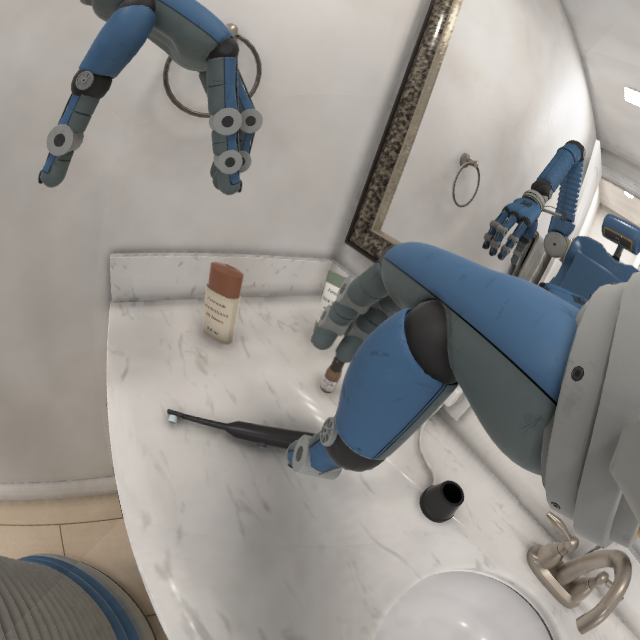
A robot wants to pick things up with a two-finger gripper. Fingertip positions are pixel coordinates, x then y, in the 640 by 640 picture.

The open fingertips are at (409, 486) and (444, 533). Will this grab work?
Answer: No

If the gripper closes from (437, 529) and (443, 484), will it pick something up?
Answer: Yes

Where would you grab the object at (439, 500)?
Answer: [[419, 491], [456, 515]]

